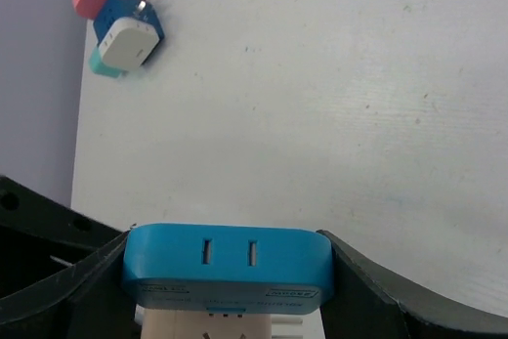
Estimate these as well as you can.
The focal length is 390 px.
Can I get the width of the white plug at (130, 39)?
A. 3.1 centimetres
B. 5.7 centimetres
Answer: B
